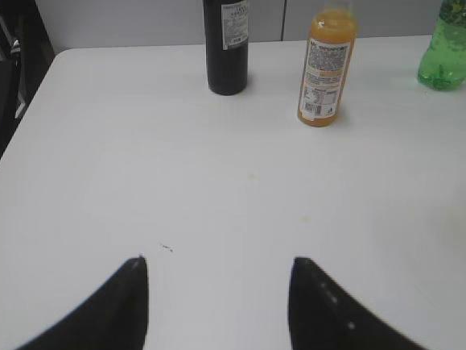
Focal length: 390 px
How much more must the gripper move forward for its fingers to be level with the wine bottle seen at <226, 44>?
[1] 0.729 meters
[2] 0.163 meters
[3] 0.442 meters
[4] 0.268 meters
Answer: [3] 0.442 meters
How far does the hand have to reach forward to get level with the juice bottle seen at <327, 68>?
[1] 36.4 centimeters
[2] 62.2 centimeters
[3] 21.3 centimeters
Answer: [1] 36.4 centimeters
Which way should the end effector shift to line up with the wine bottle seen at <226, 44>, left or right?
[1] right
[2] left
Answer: [1] right
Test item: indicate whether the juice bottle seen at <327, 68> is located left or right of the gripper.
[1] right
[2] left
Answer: [1] right
